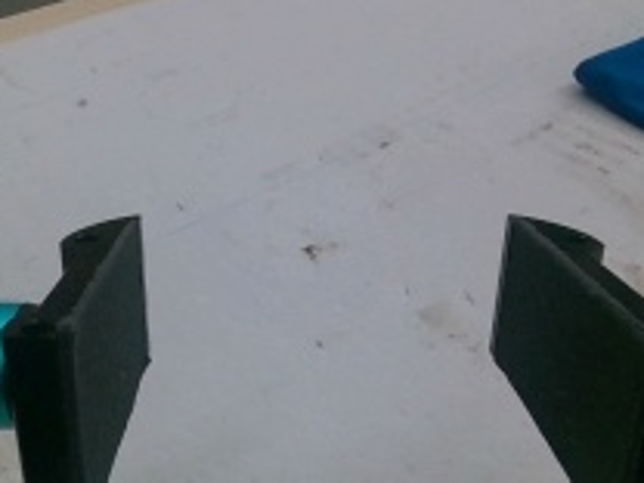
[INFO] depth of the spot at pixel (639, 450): 0.078 m
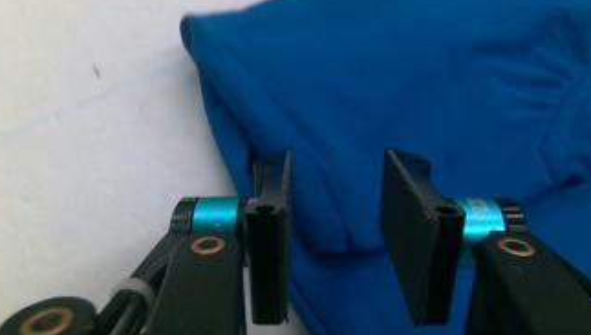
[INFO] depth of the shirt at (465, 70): 0.170 m
